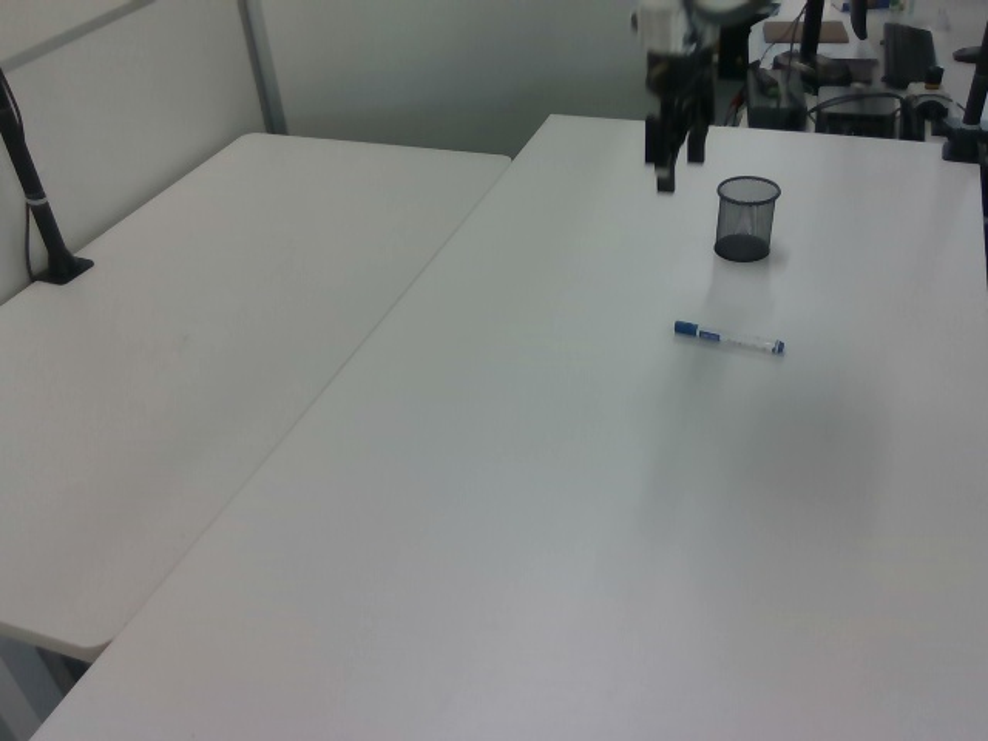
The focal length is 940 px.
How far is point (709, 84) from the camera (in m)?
1.08
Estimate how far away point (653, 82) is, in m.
1.09
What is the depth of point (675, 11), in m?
1.02
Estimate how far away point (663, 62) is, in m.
1.07
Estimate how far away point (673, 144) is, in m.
1.11
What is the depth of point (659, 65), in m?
1.07
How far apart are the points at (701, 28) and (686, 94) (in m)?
0.07
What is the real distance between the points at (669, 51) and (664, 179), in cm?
14.6
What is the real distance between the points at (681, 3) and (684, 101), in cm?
12.0
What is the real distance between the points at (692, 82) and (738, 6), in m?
0.17
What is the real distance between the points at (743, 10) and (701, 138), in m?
0.28
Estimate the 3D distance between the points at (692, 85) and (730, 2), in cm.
17.2
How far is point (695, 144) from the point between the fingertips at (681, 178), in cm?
5.1
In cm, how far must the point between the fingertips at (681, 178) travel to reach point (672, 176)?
5.6
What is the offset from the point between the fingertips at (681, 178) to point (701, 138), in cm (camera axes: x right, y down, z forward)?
2.6, -5.1, 0.4
